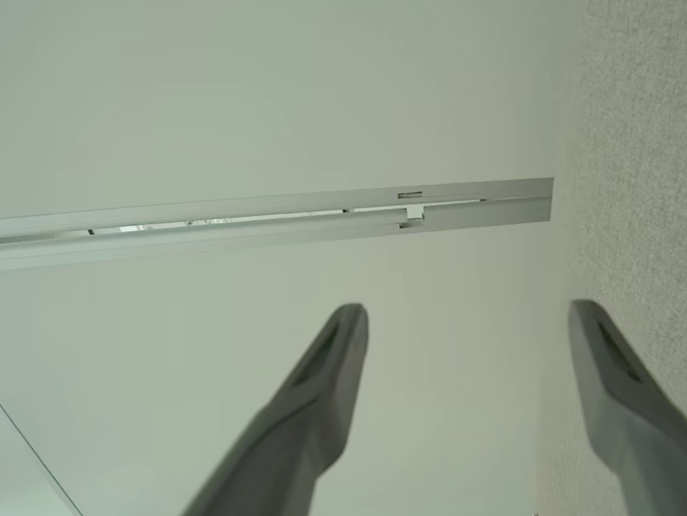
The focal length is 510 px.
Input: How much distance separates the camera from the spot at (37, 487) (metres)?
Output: It's about 1.174 metres away.
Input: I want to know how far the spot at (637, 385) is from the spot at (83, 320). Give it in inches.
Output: Roughly 38.4 inches in a straight line.
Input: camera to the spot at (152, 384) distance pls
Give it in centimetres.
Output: 99.3 centimetres from the camera.
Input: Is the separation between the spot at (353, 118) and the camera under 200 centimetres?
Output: yes
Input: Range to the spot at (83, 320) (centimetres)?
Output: 92.8 centimetres from the camera.
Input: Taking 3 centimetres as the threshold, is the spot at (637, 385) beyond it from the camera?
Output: yes
